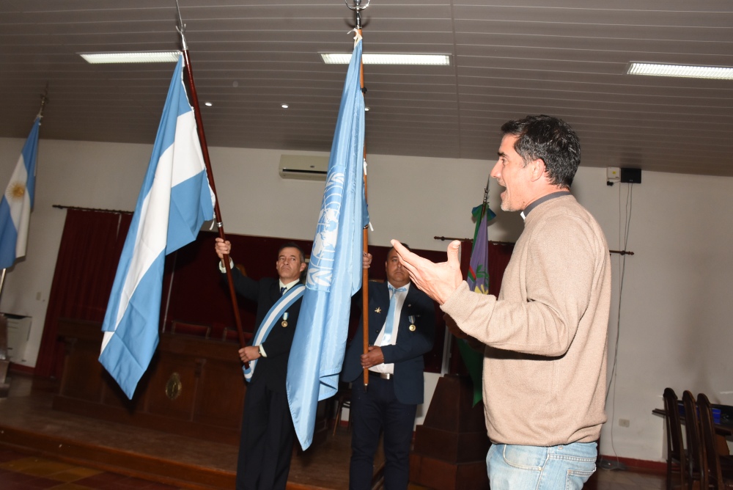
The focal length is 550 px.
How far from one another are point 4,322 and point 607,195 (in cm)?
664

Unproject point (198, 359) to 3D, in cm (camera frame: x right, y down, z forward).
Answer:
(-144, 98, 473)

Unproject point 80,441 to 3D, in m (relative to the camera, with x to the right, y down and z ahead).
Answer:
(-2.11, 1.45, 4.08)

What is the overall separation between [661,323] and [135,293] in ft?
18.1

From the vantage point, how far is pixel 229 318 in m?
6.71

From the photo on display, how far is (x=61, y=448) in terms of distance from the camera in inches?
161

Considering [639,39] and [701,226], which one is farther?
[701,226]

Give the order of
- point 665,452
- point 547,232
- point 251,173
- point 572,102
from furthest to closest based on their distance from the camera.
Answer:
point 251,173, point 665,452, point 572,102, point 547,232

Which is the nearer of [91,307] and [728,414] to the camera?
[728,414]

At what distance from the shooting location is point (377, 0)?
3.58 metres

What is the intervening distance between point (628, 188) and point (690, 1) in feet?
10.8

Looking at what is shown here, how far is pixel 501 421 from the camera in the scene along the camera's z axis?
135cm

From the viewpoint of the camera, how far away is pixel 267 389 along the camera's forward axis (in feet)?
10.6

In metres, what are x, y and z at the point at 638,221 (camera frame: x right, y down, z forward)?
(3.05, -0.27, 6.21)

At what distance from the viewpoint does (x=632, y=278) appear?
6.14 m

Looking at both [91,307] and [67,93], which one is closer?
[67,93]

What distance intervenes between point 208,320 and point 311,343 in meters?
4.90

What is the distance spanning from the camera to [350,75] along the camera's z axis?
8.70 ft

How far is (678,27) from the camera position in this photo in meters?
3.56

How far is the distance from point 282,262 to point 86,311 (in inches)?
187

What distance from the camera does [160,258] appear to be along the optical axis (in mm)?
2811

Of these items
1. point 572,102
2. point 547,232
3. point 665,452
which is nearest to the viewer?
point 547,232

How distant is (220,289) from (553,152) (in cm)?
582
